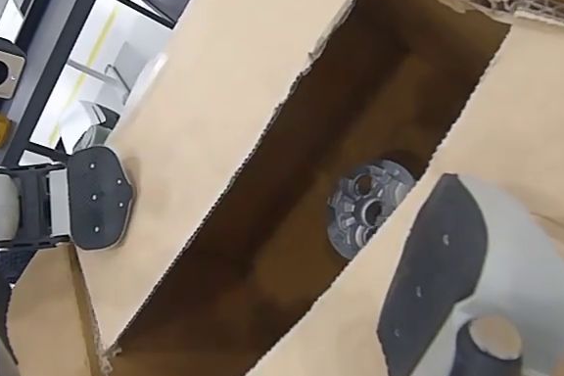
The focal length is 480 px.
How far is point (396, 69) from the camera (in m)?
0.341
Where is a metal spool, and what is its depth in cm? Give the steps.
Position in the image: (366, 197)
Edge pixels: (330, 240), (394, 162)
Span in the image = √((394 - 330)² + (240 - 162)²) = 101 px
Physical span ≈ 5.7 cm
Depth = focal length × physical span / span in the image = 480 × 5.7 / 101 = 27.1 cm
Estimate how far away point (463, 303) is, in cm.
7.8
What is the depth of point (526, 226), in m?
0.084
